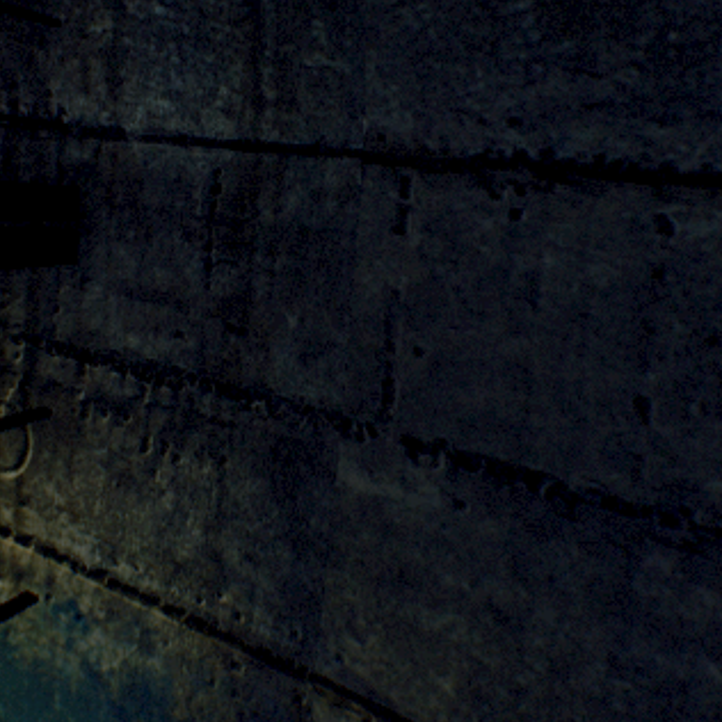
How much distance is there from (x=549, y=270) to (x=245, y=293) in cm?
40

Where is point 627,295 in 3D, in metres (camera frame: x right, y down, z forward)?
(0.27, -0.07, 0.77)

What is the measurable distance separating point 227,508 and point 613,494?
50 centimetres

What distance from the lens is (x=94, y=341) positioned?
1.10 meters

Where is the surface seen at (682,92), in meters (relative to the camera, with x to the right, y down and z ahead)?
(0.30, -0.26, 0.69)

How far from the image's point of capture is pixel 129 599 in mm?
1149

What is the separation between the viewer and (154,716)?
1.16 metres

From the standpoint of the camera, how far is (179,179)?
98 centimetres

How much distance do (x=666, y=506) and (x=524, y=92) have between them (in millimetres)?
439

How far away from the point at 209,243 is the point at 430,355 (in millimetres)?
340

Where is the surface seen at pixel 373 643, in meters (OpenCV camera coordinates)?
(0.01, 0.33, 0.99)

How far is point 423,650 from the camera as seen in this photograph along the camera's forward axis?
95 centimetres

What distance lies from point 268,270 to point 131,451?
1.20 ft

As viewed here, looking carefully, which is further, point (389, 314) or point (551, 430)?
point (389, 314)

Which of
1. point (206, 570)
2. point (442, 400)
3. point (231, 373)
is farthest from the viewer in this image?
point (206, 570)

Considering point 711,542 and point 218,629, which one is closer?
point 711,542

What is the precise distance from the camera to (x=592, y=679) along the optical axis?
87 cm

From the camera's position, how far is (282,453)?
1.00 metres

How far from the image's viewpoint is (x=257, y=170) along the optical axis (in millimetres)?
923

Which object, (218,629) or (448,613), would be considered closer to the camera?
(448,613)

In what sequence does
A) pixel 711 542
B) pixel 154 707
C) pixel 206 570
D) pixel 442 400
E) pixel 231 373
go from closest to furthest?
pixel 711 542 → pixel 442 400 → pixel 231 373 → pixel 206 570 → pixel 154 707

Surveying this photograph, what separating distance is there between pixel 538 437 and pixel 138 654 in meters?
0.70

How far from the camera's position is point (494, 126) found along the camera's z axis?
776 millimetres
